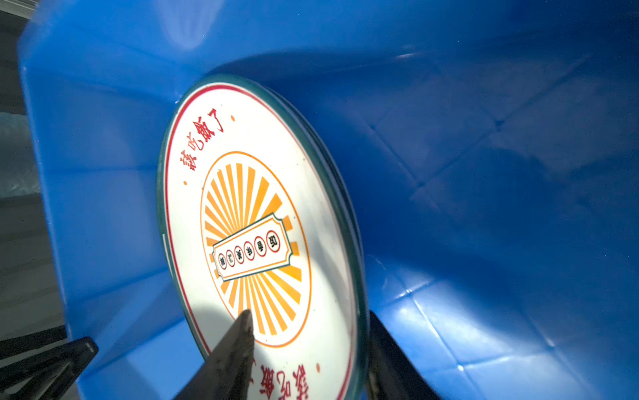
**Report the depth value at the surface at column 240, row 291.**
157 millimeters

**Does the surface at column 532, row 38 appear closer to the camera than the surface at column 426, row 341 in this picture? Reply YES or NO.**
YES

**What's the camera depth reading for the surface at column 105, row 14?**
96 millimeters

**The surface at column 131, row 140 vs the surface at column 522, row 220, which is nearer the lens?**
the surface at column 522, row 220

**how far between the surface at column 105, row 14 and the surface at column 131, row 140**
108 millimeters

